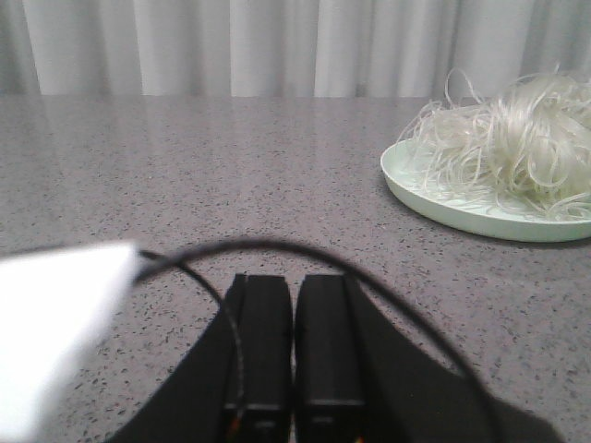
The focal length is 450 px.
**Question:** How far from the camera would you say the vermicelli near (517, 138) is? In mm, please. Roughly is fine. Tell me briefly.
**Answer:** It's 324 mm away.

**Question:** In terms of distance from the camera, does point (229, 357) exceed the plate near (480, 217)? Write 1 for yes and 0 for no.
**Answer:** 0

**Question:** camera to point (33, 305) longer than camera to point (106, 246)? Write 1 for yes and 0 for no.
**Answer:** 0

**Question:** From where the camera stands, is point (502, 423) or point (477, 143) closer? Tell me briefly.
**Answer:** Point (502, 423).

**Question:** dist the plate near (480, 217) to the vermicelli near (517, 138)? In mm, please. Roughly is fine. Tell me briefly.
**Answer:** That's roughly 76 mm.

**Question:** How far from the camera would you say point (358, 361) is? In mm, please. Roughly is fine. Tell me briefly.
**Answer:** It's about 83 mm away.

**Question:** How far does the camera sit from point (501, 15)? In mm, please. Roughly is fine. Tell me briefly.
**Answer:** 641 mm or so.

